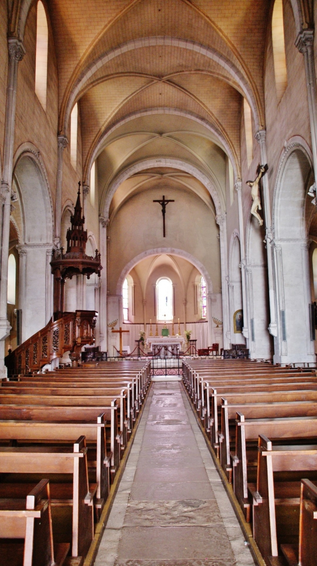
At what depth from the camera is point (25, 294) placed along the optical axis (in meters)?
12.3

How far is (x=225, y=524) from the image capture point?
134 inches

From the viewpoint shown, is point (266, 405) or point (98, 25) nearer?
point (266, 405)

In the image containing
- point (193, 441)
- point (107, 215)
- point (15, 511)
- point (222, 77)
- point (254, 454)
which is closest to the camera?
point (15, 511)

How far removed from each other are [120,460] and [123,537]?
178cm

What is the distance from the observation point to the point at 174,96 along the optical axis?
18359 mm

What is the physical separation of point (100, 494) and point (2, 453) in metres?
1.20

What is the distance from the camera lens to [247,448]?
14.0 ft

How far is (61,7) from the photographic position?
12508 millimetres

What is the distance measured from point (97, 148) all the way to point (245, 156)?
6.37 metres

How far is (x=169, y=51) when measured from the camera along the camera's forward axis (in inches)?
612

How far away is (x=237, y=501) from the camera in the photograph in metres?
3.73

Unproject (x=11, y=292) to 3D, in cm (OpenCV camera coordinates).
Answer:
(-716, 45, 2036)

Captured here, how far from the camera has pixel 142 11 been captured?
13.4m

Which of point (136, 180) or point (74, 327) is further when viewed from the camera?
point (136, 180)

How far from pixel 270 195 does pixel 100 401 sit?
9269 mm

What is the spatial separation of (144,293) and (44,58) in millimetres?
21766

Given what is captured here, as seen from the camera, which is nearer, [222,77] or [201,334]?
[222,77]

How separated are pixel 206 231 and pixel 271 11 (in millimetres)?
14925

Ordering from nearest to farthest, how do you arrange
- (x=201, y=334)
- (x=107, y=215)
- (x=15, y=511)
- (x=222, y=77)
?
(x=15, y=511) < (x=222, y=77) < (x=107, y=215) < (x=201, y=334)

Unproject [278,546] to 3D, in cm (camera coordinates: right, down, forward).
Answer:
(78, 170, 270)

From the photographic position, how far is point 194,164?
23.5 metres

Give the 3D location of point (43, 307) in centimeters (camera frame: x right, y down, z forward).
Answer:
(-337, 70, 1220)
